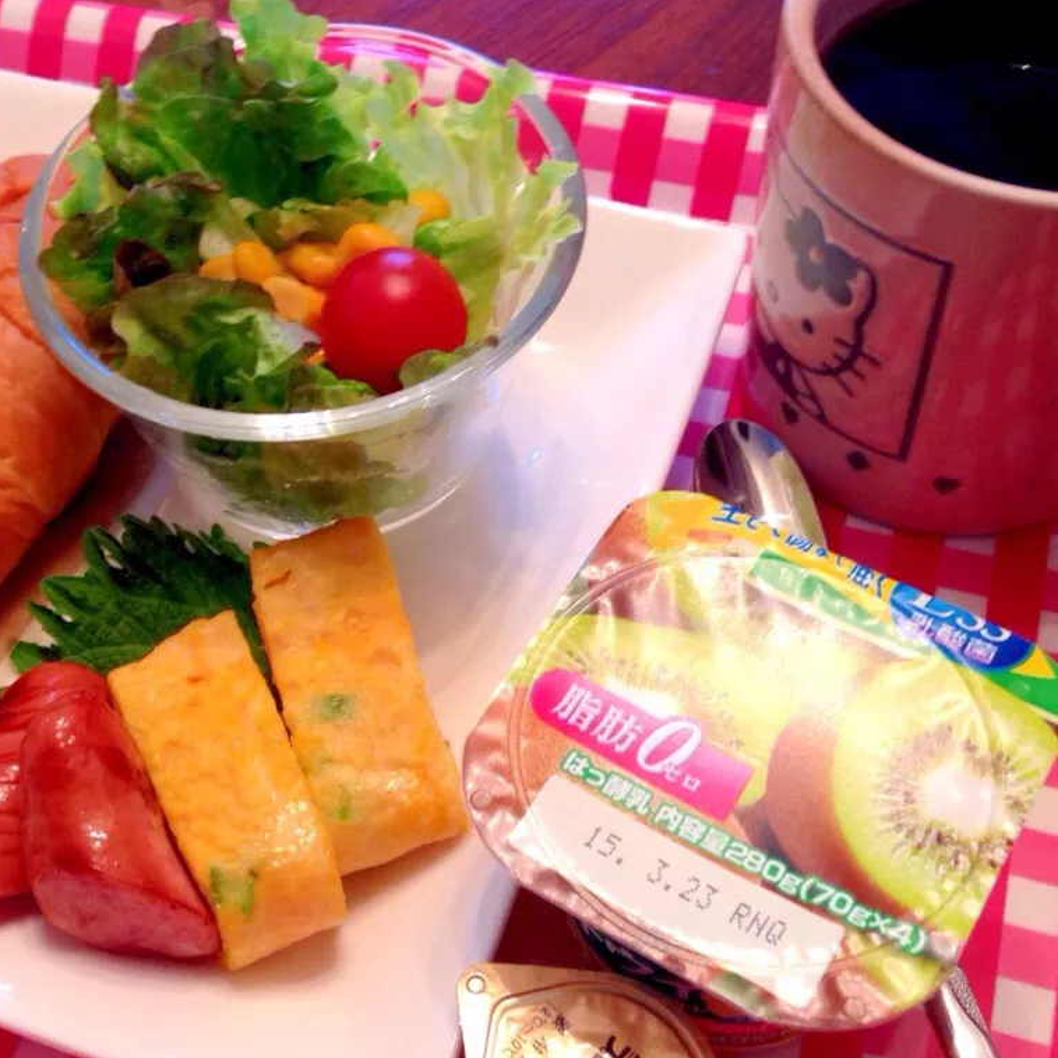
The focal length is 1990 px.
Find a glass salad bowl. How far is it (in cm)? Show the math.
Location: (359, 434)
Endpoints: (179, 476), (572, 158)
Span in the image = √((572 − 179)² + (476 − 158)²) = 506 px
Real span ≈ 10.4 cm
Depth = focal length × real span ÷ span in the image = 1990 × 10.4 ÷ 506 = 40.9 cm
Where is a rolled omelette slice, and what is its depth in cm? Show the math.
Location: (232, 787)
Endpoints: (170, 637), (291, 941)
Span in the image = √((291 − 170)² + (941 − 637)²) = 327 px
Real span ≈ 5.9 cm
Depth = focal length × real span ÷ span in the image = 1990 × 5.9 ÷ 327 = 35.9 cm
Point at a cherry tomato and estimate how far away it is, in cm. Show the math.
Location: (390, 314)
Endpoints: (327, 356), (451, 274)
Span in the image = √((451 − 327)² + (356 − 274)²) = 149 px
Real span ≈ 2.9 cm
Depth = focal length × real span ÷ span in the image = 1990 × 2.9 ÷ 149 = 38.7 cm
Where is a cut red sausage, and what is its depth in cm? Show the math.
Location: (105, 839)
Endpoints: (46, 711), (158, 954)
Span in the image = √((158 − 46)² + (954 − 711)²) = 268 px
Real span ≈ 4.7 cm
Depth = focal length × real span ÷ span in the image = 1990 × 4.7 ÷ 268 = 34.9 cm
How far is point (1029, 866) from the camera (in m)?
0.371
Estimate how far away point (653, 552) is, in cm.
34.3
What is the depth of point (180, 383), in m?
0.403
